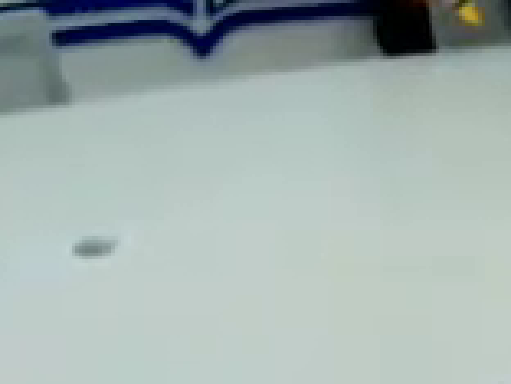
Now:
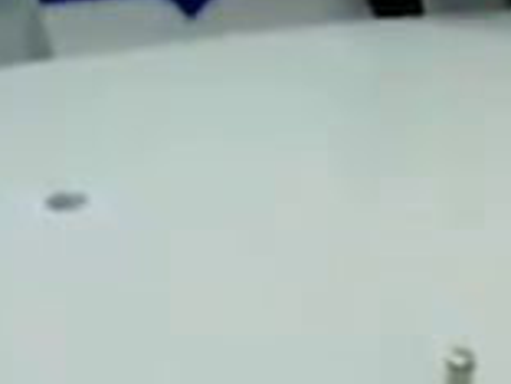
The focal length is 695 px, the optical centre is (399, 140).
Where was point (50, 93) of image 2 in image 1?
[71, 138]
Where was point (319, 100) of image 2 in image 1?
[338, 140]
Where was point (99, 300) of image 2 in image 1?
[135, 345]
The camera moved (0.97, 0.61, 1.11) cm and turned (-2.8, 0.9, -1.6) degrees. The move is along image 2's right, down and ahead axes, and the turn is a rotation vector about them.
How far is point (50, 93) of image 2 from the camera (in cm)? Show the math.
Same point in image 1: (71, 138)
Lens distortion: too large to triangulate
Estimated depth ≈ 83.7 cm
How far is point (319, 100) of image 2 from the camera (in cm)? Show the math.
Same point in image 1: (338, 140)
Lens distortion: small
Without the rotation = (338, 140) rotated by (2.8, -0.9, 1.6) degrees = (327, 104)
Parallax in x = 327 - 319 = 8 px, too small to triangulate
Estimated depth ≈ 84.5 cm
